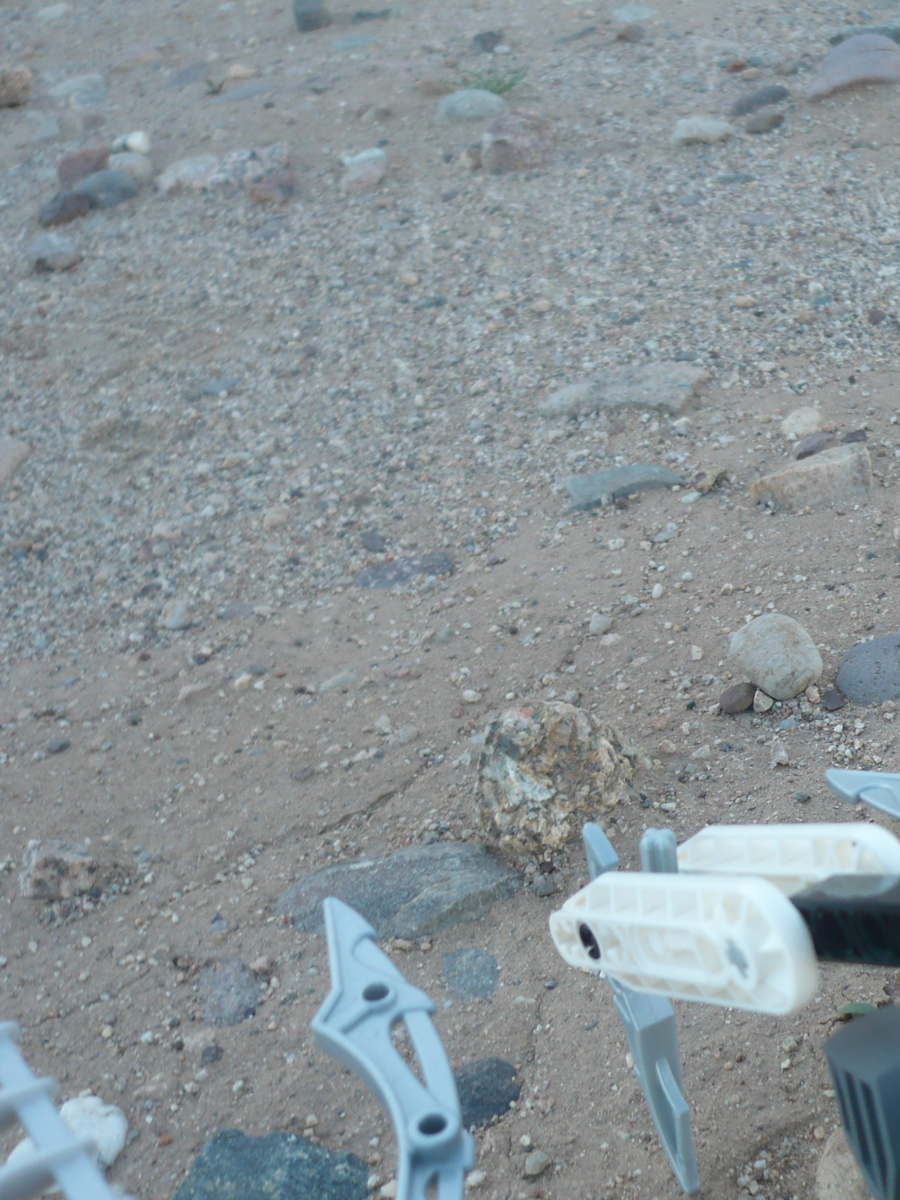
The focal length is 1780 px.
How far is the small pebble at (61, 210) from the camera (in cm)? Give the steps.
Edges: (37, 219), (90, 198)
True span ~ 2.0 cm
Span in the image = sqrt((90 - 37)**2 + (219 - 198)**2) = 57 px
Depth = focal length * true span / span in the image = 1780 * 2.0 / 57 = 62.5 cm
